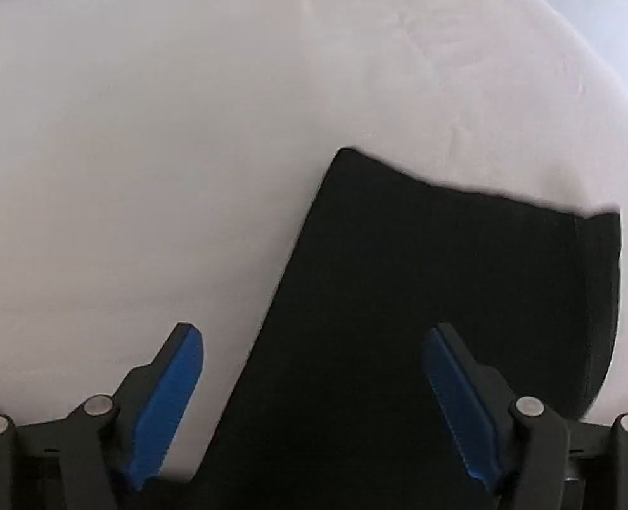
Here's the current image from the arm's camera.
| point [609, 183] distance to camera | 247 mm |
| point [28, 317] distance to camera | 221 mm |
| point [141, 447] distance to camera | 68 mm |
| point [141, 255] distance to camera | 239 mm |
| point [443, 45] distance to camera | 316 mm |
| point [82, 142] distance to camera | 280 mm |
